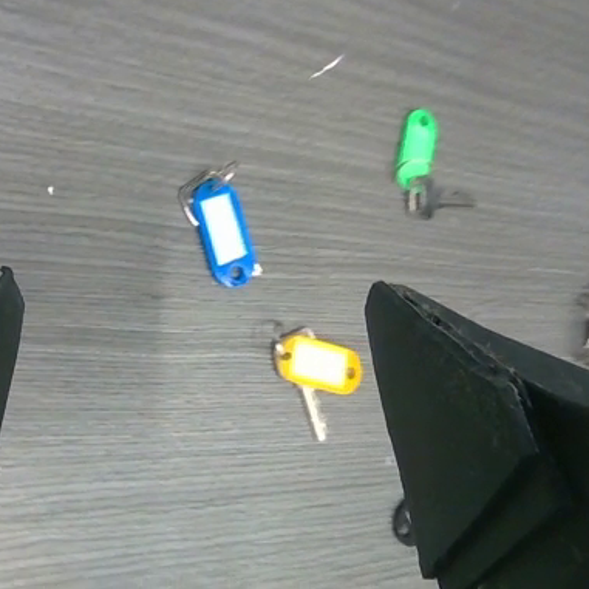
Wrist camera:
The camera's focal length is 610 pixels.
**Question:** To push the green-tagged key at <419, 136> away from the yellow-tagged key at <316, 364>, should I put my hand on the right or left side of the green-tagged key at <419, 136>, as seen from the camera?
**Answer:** Left

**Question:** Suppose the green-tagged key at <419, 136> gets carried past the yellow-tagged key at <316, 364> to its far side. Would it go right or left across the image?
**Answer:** Left

